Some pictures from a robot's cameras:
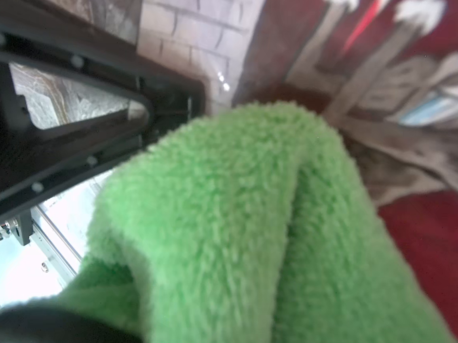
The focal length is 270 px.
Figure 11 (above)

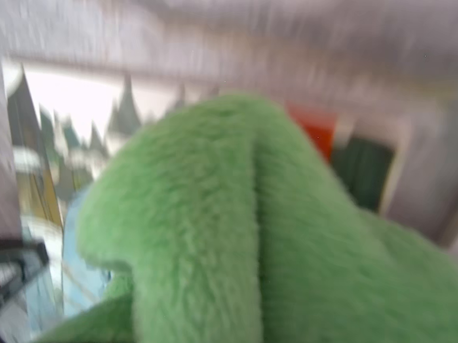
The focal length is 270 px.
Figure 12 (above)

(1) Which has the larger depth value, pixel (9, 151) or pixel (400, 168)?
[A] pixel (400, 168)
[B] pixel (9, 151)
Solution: B
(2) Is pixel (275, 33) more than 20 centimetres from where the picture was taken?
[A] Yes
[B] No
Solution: B
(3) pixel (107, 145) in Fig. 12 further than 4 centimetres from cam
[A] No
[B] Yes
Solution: B
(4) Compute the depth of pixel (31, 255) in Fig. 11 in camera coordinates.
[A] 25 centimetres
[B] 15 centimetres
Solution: A
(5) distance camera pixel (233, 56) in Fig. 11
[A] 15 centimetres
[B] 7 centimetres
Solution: B
